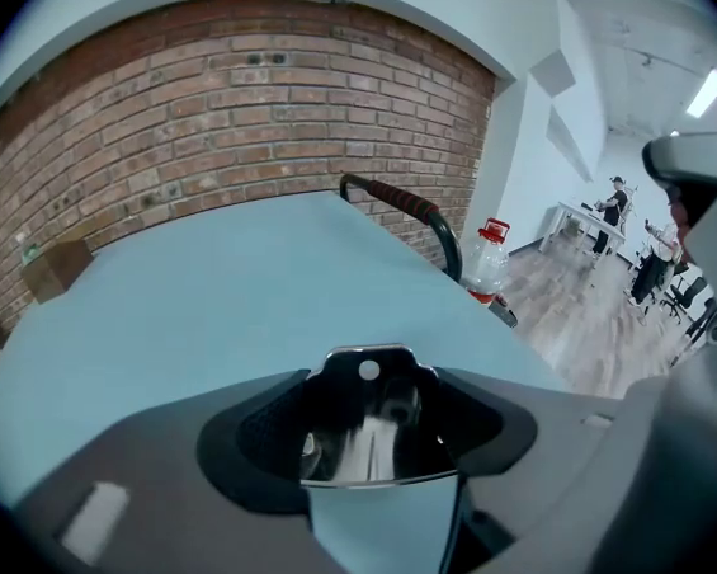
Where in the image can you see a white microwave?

not visible

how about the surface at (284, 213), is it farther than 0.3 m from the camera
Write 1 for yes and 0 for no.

1

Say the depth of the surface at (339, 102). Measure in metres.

0.462 m

